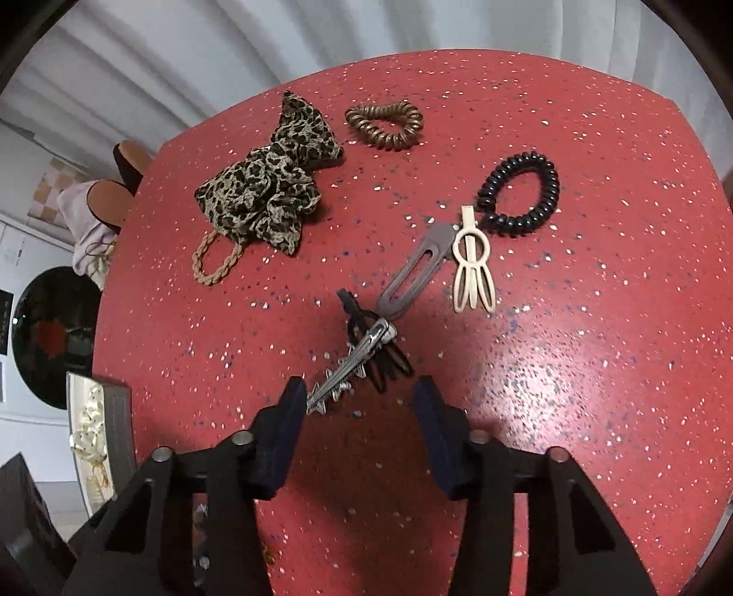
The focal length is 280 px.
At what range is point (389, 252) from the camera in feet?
0.495

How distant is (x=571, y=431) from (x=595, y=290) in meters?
0.073

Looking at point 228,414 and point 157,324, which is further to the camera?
point 157,324

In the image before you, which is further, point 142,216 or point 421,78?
point 142,216

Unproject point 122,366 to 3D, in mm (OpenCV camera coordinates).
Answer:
(-266, 58, 229)

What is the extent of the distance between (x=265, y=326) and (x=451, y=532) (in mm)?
160

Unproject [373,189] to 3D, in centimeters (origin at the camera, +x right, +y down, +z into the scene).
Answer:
(0.9, -7.7, 16.3)

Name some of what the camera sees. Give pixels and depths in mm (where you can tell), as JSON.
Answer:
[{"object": "grey clip", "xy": [419, 271], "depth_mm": 141}, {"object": "brown coil tie", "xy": [385, 125]}, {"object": "black coil tie", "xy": [520, 195]}, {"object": "leopard scrunchie", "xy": [268, 193], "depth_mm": 152}, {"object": "silver star hair clip", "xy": [350, 364], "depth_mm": 136}, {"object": "cream clip", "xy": [472, 266], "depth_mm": 129}]

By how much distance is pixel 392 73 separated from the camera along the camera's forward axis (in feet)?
0.616

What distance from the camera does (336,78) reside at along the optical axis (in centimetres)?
21.1

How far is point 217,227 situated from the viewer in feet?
0.560

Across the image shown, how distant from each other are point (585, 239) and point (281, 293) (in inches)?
7.21

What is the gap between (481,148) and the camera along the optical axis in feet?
0.476

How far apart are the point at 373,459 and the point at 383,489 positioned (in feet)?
0.059

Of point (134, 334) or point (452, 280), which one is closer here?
point (452, 280)

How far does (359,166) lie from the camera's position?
0.561ft

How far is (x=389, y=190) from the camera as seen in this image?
0.523ft

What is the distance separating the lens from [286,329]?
162 mm
